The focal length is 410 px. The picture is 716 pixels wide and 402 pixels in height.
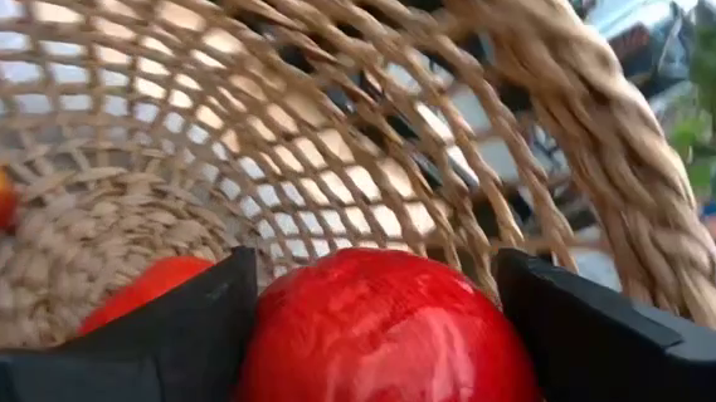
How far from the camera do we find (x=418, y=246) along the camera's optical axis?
0.763ft

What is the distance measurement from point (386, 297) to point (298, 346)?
2.0 centimetres

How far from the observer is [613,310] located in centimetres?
7.1

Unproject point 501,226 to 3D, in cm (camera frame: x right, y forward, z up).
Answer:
(6.2, 17.9, -1.1)

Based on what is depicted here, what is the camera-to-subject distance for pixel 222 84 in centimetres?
23.3

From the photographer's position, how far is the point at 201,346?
0.073 metres

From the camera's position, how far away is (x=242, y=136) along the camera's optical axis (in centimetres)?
26.5

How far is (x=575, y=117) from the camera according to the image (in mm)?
120

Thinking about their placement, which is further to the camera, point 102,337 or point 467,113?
point 467,113

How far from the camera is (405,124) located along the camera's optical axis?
194 millimetres

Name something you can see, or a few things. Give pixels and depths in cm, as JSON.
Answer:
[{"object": "red apple", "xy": [384, 329], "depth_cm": 8.0}]

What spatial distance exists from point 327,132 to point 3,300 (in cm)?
17.2

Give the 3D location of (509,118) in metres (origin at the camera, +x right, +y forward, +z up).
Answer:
(0.055, 0.149, 0.030)

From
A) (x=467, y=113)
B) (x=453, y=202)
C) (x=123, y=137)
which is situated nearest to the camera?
(x=467, y=113)

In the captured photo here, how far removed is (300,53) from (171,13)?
0.205 ft

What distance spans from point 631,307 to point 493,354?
2.6 cm

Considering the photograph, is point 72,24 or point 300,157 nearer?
point 72,24

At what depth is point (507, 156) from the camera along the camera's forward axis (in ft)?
0.532
